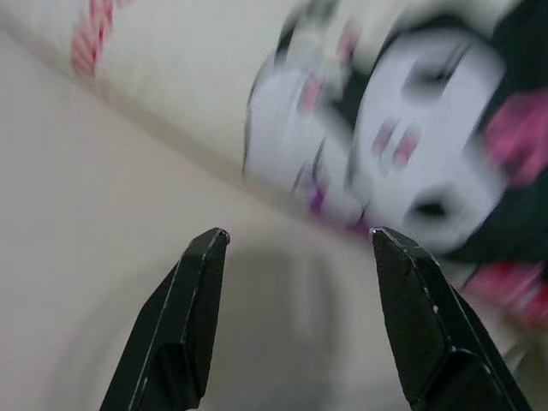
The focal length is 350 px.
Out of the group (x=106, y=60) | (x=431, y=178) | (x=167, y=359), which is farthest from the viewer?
(x=106, y=60)

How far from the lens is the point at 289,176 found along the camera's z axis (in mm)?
258

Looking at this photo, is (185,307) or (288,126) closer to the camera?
(185,307)

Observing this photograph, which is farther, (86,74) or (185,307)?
(86,74)

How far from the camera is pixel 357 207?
239 mm

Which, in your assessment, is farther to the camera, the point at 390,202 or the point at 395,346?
the point at 390,202

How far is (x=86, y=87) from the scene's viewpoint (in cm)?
31.5

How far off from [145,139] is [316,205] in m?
0.145

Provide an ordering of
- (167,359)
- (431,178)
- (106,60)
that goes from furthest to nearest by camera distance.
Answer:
(106,60)
(431,178)
(167,359)

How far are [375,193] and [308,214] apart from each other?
53 mm

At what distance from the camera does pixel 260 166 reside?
10.52 inches

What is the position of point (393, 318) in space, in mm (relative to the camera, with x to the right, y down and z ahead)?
(30, 29, 91)

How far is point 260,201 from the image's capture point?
0.857 feet

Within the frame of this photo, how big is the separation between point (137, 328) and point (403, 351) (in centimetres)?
6.0

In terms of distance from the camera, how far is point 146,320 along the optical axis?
0.228 feet

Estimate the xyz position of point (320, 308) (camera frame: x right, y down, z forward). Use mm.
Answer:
(26, 64, 215)

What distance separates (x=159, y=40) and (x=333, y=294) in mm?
240

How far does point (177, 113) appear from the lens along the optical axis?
11.33 inches

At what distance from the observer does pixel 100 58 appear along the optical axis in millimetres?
305

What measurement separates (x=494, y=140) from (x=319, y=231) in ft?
0.399

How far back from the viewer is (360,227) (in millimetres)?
250

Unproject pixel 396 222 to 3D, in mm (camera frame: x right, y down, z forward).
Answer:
(77, 11, 228)
